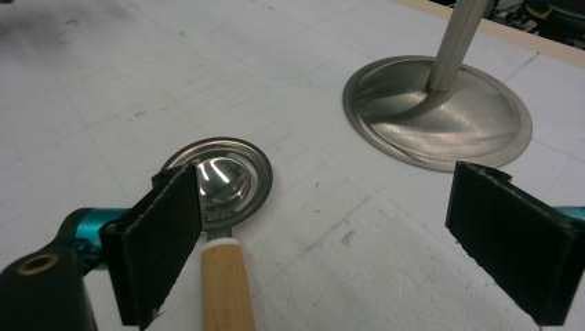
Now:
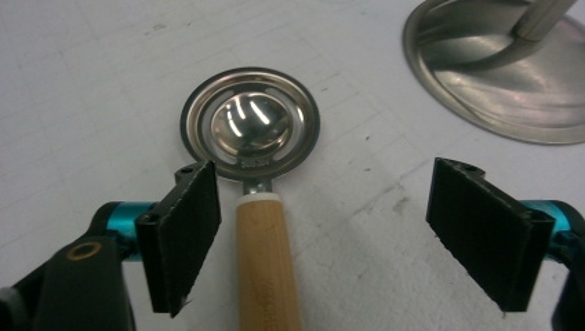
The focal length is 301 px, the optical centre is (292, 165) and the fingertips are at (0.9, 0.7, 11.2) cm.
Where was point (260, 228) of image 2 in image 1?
[220, 268]
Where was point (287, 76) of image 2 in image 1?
[244, 141]
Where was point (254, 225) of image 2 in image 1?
[215, 266]
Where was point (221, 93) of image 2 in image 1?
[189, 161]
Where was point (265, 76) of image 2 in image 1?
[226, 143]
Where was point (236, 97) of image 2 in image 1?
[202, 163]
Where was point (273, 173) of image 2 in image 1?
[234, 222]
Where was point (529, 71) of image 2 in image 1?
[447, 115]
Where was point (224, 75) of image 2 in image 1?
[191, 146]
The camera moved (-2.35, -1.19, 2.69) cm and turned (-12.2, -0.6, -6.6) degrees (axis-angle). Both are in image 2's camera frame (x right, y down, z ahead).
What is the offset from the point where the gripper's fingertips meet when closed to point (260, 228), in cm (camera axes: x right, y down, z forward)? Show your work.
Match in image 1: (220, 268)
Lens distortion: small
Without the rotation = (220, 268) rotated by (12.2, 0.6, 6.6) degrees = (219, 192)
Shift in x = 219 - 260 = -41 px
Pixels from centre = 219 - 292 = -73 px
Depth = (focal length · move right - pixels from centre · move ahead) / shift = (301 · (-2.35) - (-73) · 2.69) / (-41) = (-707.35 - (-196.37)) / (-41) = -510.98 / (-41) = 12.5 cm
Right of the camera = (x - centre x) · depth / focal length = (260 - 292) · 12.5 / 301 = -1.3 cm
Down from the camera = (y - centre y) · depth / focal length = (228 - 165) · 12.5 / 301 = 2.6 cm
Offset = (right, down, depth) - fingertips = (-1.3, 2.6, 12.5) - (0.9, 0.7, 11.2) = (-2.2, 1.9, 1.3) cm
Between the fingers? no
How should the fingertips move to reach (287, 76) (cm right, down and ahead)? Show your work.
Match in image 1: (244, 141)
Lens distortion: small
Without the rotation = (244, 141) rotated by (12.2, 0.6, 6.6) degrees = (252, 69)
Shift in x = 252 - 287 = -35 px
Pixels from centre = 252 - 292 = -40 px
Depth = (focal length · move right - pixels from centre · move ahead) / shift = (301 · (-2.35) - (-40) · 2.69) / (-35) = (-707.35 - (-107.6)) / (-35) = -599.75 / (-35) = 17.1 cm
Right of the camera = (x - centre x) · depth / focal length = (287 - 292) · 17.1 / 301 = -0.3 cm
Down from the camera = (y - centre y) · depth / focal length = (76 - 165) · 17.1 / 301 = -5.1 cm
Offset = (right, down, depth) - fingertips = (-0.3, -5.1, 17.1) - (0.9, 0.7, 11.2) = (-1.2, -5.8, 5.9) cm
Between the fingers? no
